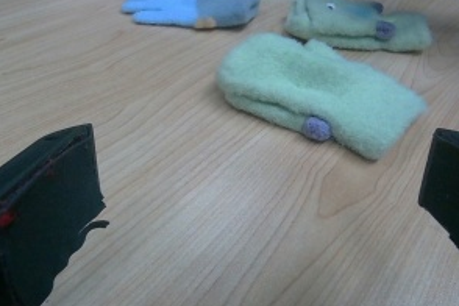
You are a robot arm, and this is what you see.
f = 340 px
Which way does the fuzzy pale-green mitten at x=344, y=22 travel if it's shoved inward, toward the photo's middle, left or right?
left
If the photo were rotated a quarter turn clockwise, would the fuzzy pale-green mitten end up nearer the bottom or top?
bottom
